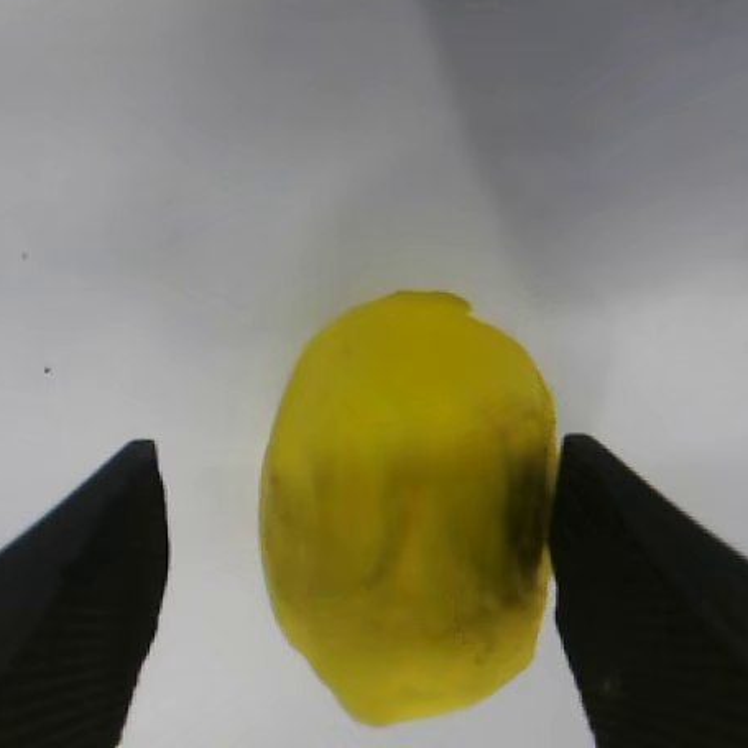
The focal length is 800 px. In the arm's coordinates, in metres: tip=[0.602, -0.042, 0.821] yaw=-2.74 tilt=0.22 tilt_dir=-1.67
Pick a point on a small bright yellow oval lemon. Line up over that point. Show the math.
Small bright yellow oval lemon: pixel (405, 508)
Going straight down, the gripper lands at: (355, 492)
Offset right in the picture ≈ 0.006 m
Offset up in the picture ≈ 0.001 m
Picture right, in the arm's axes = (cos(yaw), sin(yaw)) = (cos(-2.74), sin(-2.74)) = (-0.920, -0.391)
Picture up, in the arm's axes = (-sin(yaw), cos(yaw)) = (0.391, -0.920)
Move = offset right × picture right + offset up × picture up = 0.006 × (-0.920, -0.391) + 0.001 × (0.391, -0.920) = (-0.005, -0.003) m
Target = tip + move = (0.602, -0.042) + (-0.005, -0.003) = (0.597, -0.045) m
Distance to move = √((-0.005)² + (-0.003)²) = 0.006 m
Lined up already (within 0.02 m)? 0.006 < 0.02, so yes
